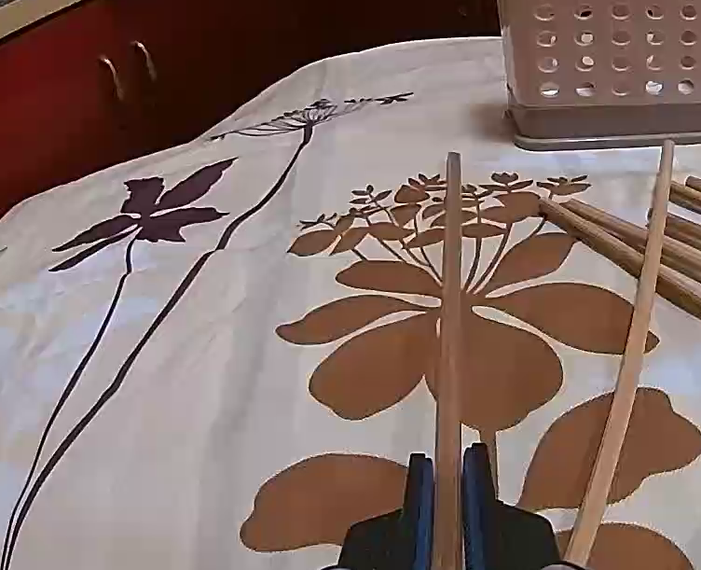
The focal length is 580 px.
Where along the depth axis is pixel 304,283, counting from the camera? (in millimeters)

238 millimeters or so.

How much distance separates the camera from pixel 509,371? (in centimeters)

Maybe 17.2 centimeters.

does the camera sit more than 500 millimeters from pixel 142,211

No

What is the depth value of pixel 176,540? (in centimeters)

Close to 15.0 centimeters.

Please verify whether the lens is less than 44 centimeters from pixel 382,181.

Yes

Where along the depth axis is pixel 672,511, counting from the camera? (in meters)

That's 0.119 meters.

